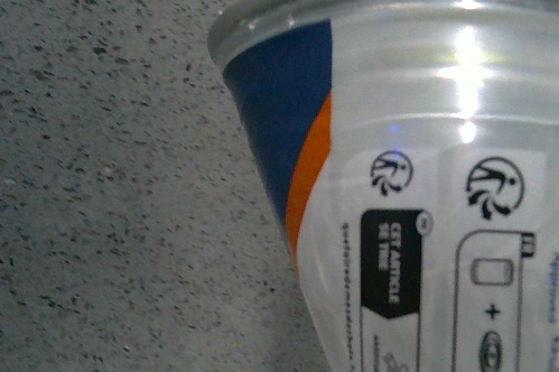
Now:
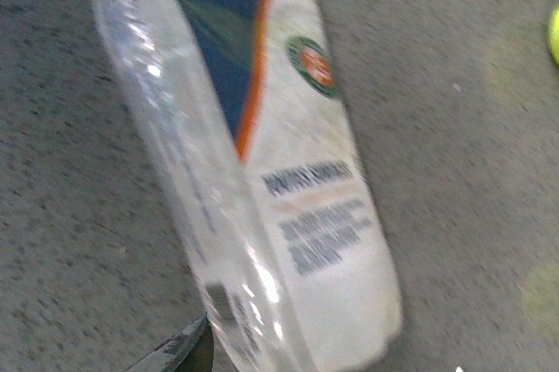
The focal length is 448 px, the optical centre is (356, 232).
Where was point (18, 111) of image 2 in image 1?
out of view
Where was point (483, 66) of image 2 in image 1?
hidden
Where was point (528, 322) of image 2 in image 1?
out of view
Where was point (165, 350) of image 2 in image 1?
on the gripper
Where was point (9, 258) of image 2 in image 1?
out of view
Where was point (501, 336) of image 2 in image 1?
out of view
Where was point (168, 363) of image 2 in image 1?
on the gripper
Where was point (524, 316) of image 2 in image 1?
out of view
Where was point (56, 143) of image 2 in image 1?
out of view
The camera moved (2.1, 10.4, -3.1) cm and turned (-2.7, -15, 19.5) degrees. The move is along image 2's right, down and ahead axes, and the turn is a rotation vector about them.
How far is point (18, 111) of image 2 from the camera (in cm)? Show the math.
Same point in image 1: out of view, so can't triangulate
Depth by eye ≈ 18.0 cm
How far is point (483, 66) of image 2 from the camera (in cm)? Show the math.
Same point in image 1: hidden, so can't triangulate
Depth by eye ≈ 31.0 cm
